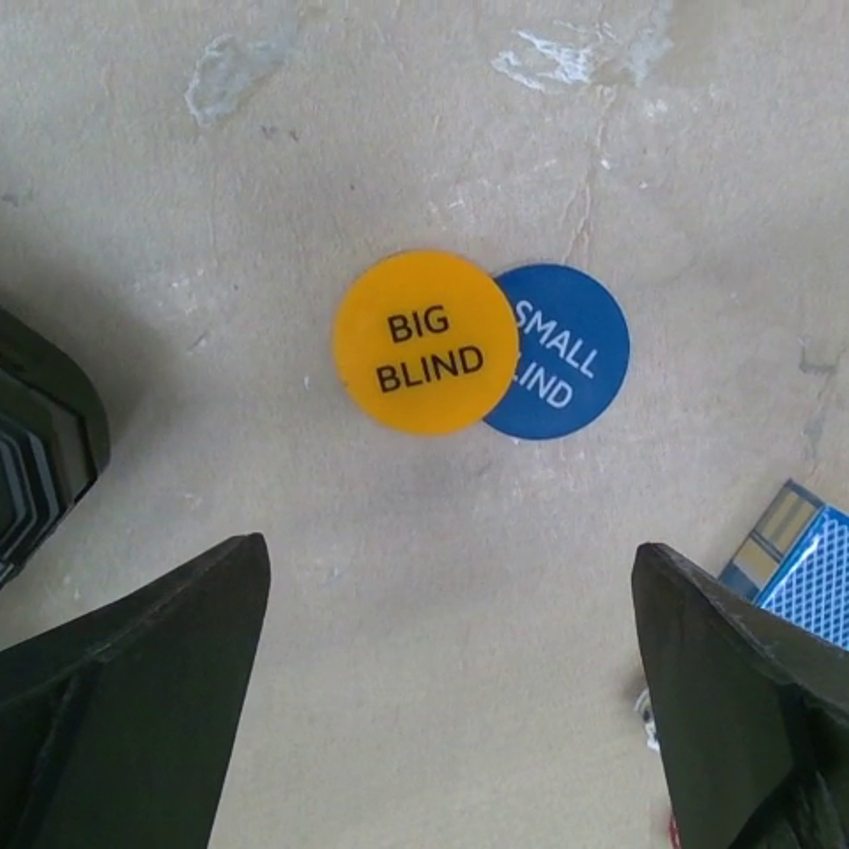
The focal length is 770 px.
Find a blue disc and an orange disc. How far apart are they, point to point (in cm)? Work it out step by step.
Blue disc: pixel (559, 351), depth ≈ 21.0 cm
Orange disc: pixel (425, 342), depth ≈ 20.0 cm
Difference across the image ≈ 3.6 cm
Depth difference = 21.0 − 20.0 = 1.0 cm
Straight-line distance = √(difference across the image² + depth difference²) = √(3.6² + 1.0²) = 3.7 cm
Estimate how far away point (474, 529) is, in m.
0.227
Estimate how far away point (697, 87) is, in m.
0.197
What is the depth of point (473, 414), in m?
0.207
